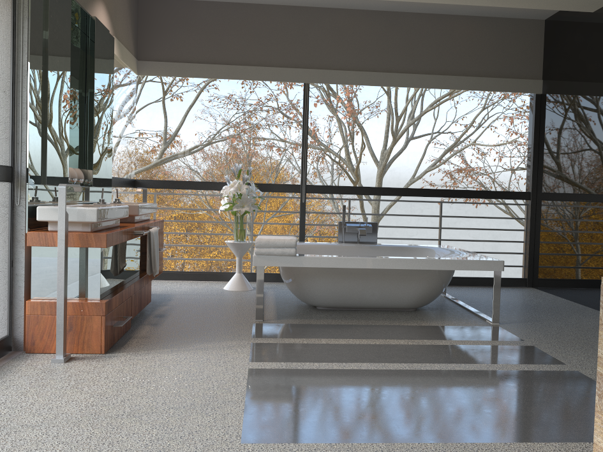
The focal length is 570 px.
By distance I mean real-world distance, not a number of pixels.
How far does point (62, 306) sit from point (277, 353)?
1.26 meters

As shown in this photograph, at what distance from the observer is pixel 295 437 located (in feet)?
7.45

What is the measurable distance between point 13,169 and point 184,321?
63.6 inches

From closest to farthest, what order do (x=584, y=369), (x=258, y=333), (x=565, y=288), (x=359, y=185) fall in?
1. (x=584, y=369)
2. (x=258, y=333)
3. (x=565, y=288)
4. (x=359, y=185)

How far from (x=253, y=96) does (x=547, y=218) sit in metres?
4.33

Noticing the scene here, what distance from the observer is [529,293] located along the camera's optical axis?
5.97 metres

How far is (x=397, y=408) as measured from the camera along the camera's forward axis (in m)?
2.61

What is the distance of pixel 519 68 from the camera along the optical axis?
20.4 feet

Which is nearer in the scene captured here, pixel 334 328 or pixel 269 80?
pixel 334 328

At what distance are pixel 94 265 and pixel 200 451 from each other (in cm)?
162

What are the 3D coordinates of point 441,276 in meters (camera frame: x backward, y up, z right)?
(-4.66, -0.42, 1.16)

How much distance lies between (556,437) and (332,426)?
0.92 m

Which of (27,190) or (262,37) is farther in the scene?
(262,37)

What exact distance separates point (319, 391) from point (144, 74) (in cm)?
434

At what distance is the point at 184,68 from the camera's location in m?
5.99

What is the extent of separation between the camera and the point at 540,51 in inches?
245

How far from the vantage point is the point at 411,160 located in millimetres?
7945

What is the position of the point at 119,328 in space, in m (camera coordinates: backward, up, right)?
(-3.67, -0.66, -1.17)

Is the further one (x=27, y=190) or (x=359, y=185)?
(x=359, y=185)

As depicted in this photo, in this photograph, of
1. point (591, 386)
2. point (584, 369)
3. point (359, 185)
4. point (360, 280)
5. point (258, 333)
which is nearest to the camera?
point (591, 386)

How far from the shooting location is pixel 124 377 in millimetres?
2938

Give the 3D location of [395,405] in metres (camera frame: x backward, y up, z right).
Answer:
(-2.65, -0.84, 0.44)

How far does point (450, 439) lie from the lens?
90.2 inches
